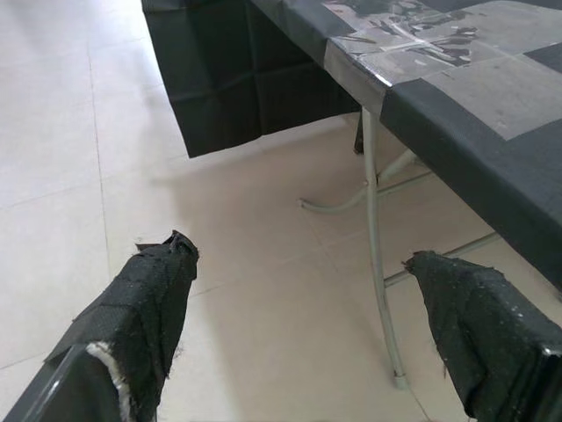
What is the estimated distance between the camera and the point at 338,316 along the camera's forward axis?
83.8 centimetres

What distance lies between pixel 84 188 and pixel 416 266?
1.283 metres

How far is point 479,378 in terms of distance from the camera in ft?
0.236

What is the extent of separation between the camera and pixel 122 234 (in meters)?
1.030

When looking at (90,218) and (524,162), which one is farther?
(90,218)

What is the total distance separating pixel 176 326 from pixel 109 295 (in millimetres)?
21

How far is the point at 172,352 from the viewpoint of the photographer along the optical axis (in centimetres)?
8.4

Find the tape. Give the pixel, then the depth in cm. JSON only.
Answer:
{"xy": [414, 40], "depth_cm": 25.5}

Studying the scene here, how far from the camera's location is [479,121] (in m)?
0.189

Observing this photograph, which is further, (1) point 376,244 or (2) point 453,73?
(1) point 376,244

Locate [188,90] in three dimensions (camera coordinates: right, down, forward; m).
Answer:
(-0.234, -0.304, 0.863)

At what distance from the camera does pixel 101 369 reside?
0.192 feet

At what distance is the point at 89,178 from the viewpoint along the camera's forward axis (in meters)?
1.206

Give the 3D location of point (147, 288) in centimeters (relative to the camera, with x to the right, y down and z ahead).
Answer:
(-2.7, 1.5, 7.2)

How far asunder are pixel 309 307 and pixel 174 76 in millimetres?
632

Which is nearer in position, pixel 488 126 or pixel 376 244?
pixel 488 126

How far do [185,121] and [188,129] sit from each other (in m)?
0.026

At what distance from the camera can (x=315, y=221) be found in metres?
1.022
